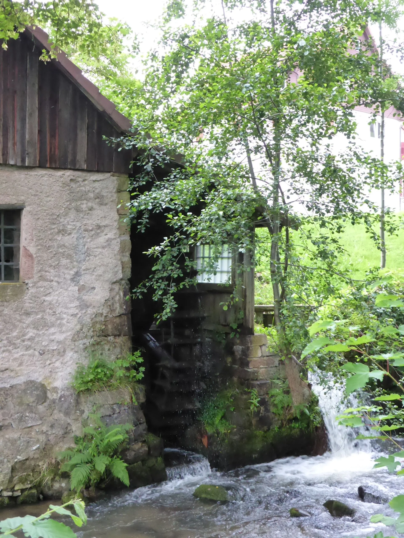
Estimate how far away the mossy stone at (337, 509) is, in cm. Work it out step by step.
Edge pixels: (324, 502), (351, 516)
Real size ≈ 31.1 cm
Size in the image = √((351 − 324)² + (516 − 502)²) = 30 px
Focal length ≈ 480 px
Distance from the camera = focal length × real size ÷ size in the image = 480 × 31.1 ÷ 30 = 497.6 cm
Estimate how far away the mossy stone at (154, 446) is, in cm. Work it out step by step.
Edge pixels: (152, 433), (152, 456)
Real size ≈ 28.0 cm
Size in the image = 456 − 433 = 23 px
Distance from the camera = focal length × real size ÷ size in the image = 480 × 28.0 ÷ 23 = 584.3 cm
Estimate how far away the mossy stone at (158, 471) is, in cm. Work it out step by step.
Edge pixels: (157, 457), (162, 481)
Real size ≈ 29.4 cm
Size in the image = √((162 − 157)² + (481 − 457)²) = 25 px
Distance from the camera = focal length × real size ÷ size in the image = 480 × 29.4 ÷ 25 = 564.5 cm
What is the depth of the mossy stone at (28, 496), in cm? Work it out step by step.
Edge pixels: (16, 498), (38, 496)
Real size ≈ 22.6 cm
Size in the image = √((38 − 16)² + (498 − 496)²) = 22 px
Distance from the camera = focal length × real size ÷ size in the image = 480 × 22.6 ÷ 22 = 493.1 cm
